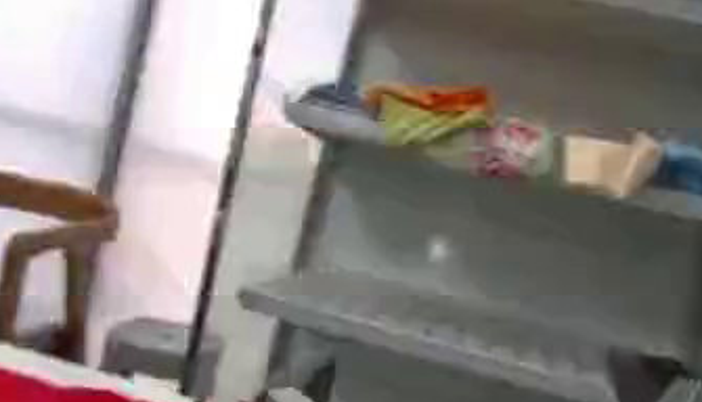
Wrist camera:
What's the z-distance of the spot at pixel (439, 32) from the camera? 1.66 m
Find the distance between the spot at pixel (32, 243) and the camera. 1.48 m
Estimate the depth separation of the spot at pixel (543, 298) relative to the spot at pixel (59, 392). 0.99 m
